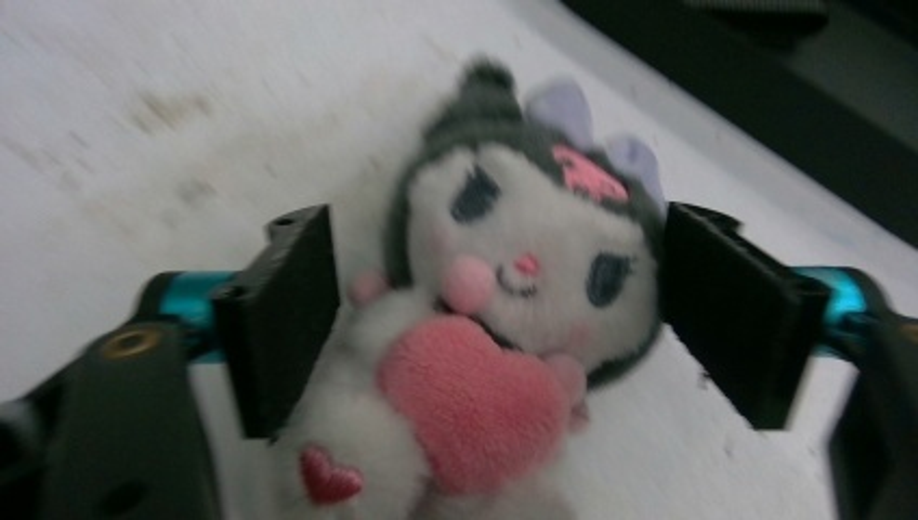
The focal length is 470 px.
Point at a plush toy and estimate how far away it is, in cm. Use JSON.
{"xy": [505, 317], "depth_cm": 7.7}
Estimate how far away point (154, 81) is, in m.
0.14
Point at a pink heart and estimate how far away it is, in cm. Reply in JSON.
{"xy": [479, 395], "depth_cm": 7.6}
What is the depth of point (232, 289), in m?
0.07
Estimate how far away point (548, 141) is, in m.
0.09
